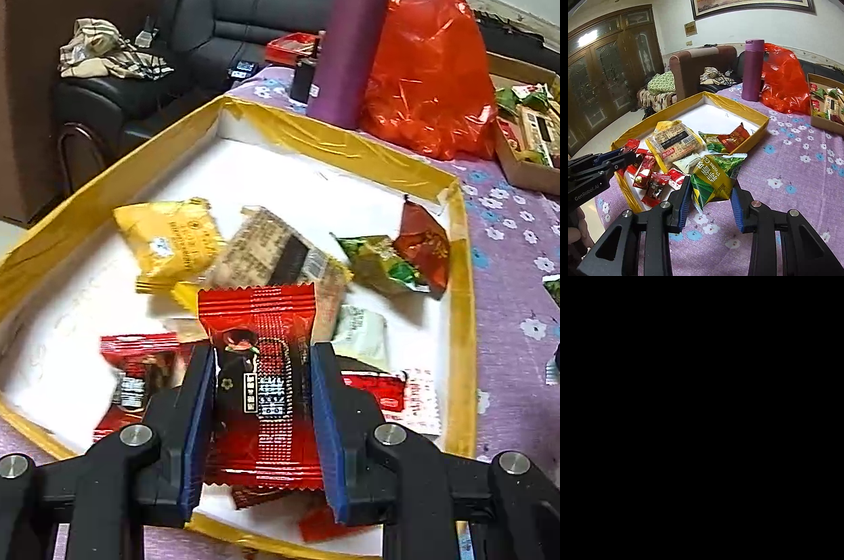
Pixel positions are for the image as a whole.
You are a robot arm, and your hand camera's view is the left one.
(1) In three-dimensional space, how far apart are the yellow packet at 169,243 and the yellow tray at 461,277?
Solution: 17.9 centimeters
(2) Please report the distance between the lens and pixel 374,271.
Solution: 25.2 centimeters
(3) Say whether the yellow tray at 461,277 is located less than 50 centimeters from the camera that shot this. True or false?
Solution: true
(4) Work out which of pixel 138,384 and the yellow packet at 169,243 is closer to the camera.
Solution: pixel 138,384
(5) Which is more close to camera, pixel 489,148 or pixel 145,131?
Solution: pixel 489,148
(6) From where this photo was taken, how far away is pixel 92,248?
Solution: 23.7 centimeters
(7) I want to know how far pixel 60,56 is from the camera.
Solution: 106.5 centimeters
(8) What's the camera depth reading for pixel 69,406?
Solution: 17.0 centimeters
